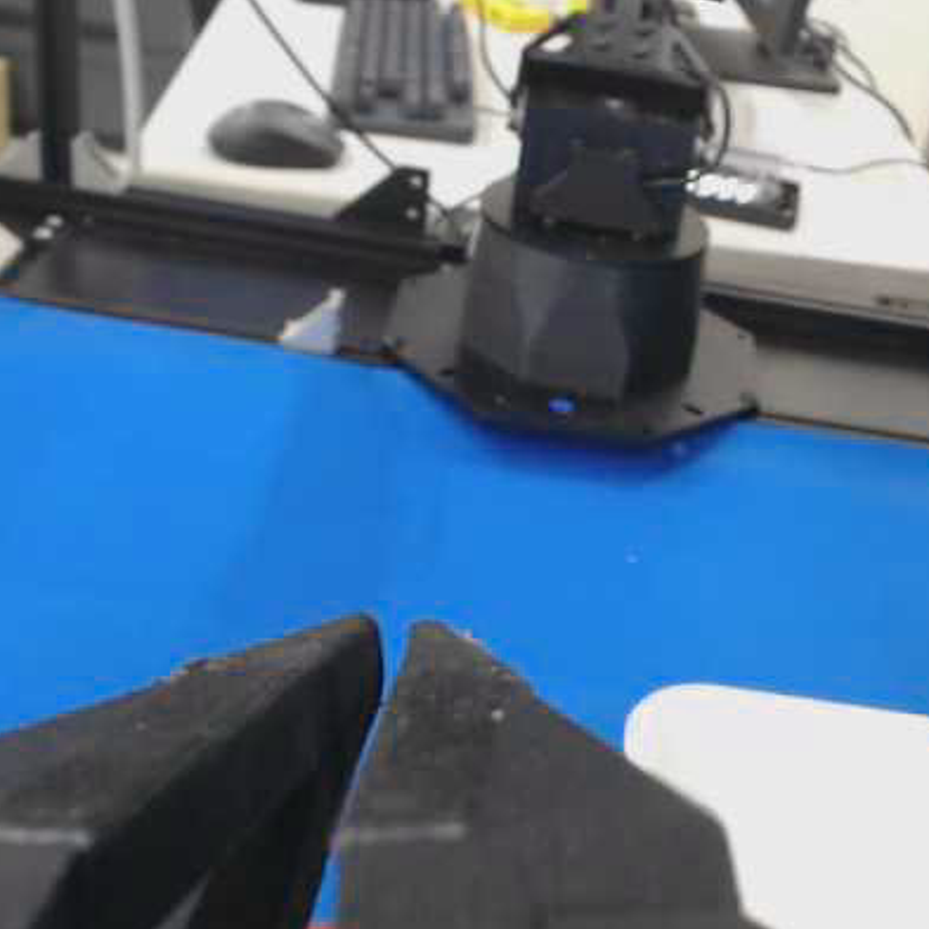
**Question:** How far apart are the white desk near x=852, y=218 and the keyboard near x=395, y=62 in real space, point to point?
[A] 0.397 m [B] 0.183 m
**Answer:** [A] 0.397 m

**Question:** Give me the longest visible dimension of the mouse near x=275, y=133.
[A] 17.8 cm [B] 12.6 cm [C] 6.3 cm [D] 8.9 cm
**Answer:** [D] 8.9 cm

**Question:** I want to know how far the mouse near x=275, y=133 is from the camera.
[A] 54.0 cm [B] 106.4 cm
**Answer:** [B] 106.4 cm

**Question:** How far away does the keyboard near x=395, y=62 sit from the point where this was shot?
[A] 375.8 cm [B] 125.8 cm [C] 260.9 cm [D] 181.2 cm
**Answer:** [B] 125.8 cm

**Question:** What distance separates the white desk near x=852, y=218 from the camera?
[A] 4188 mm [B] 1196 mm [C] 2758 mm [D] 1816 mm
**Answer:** [B] 1196 mm

